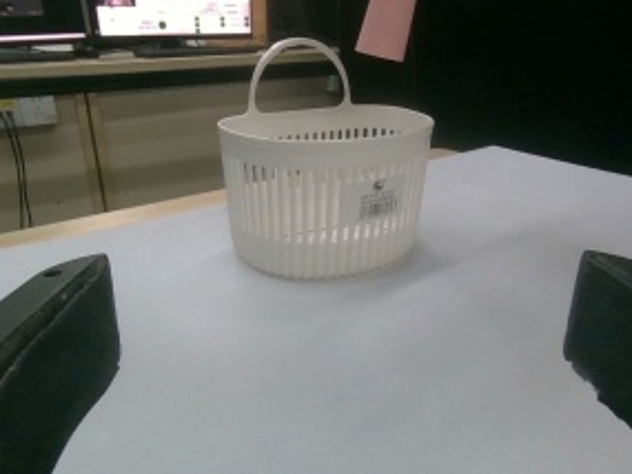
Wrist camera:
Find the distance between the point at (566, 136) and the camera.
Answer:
I'd estimate 106.2 cm.
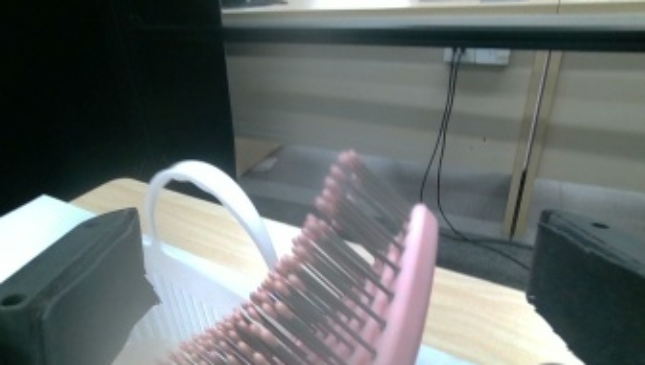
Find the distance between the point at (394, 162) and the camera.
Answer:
I'd estimate 148.9 cm.
